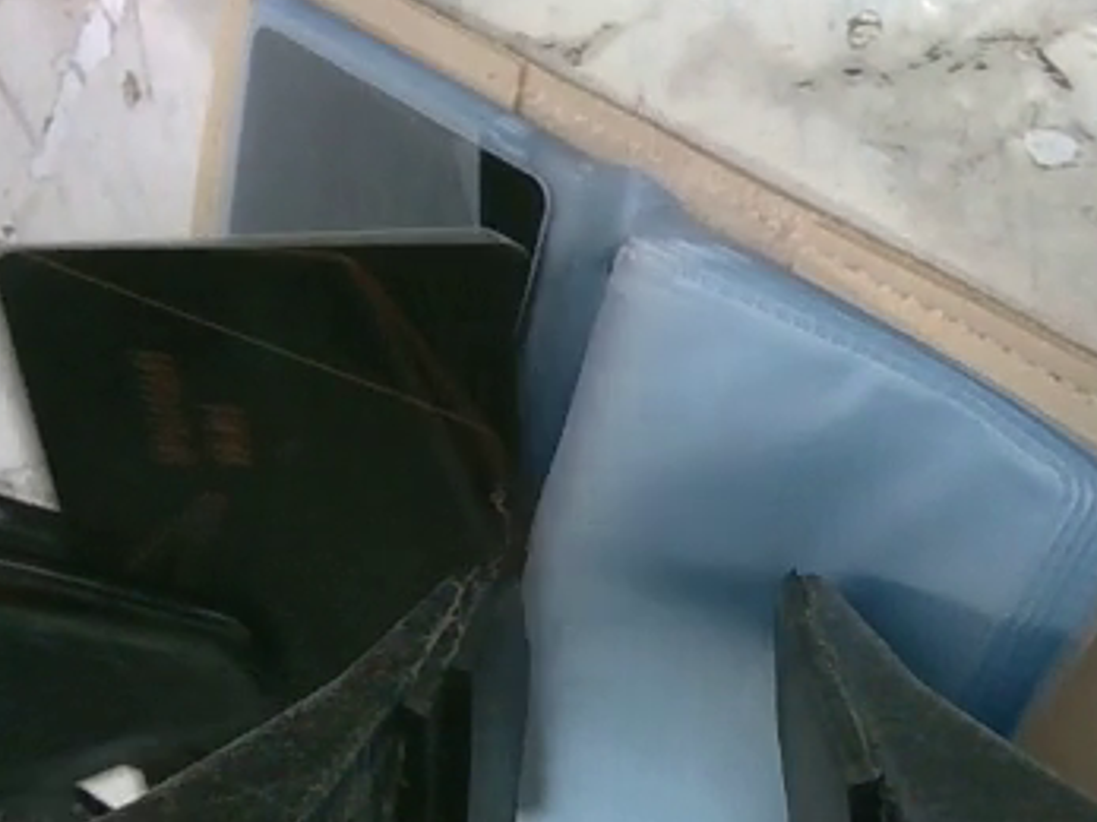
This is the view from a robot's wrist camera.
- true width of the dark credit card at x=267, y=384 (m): 0.051
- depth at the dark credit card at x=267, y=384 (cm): 14.7
